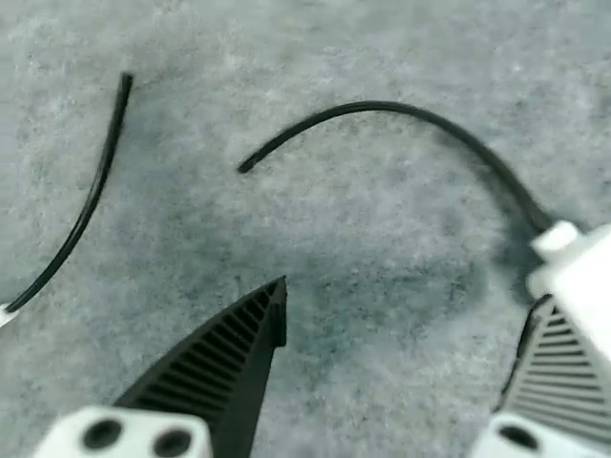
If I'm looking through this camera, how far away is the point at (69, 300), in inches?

7.6 in.

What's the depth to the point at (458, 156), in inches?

5.5 in.

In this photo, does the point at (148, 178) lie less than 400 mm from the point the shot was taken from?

Yep.

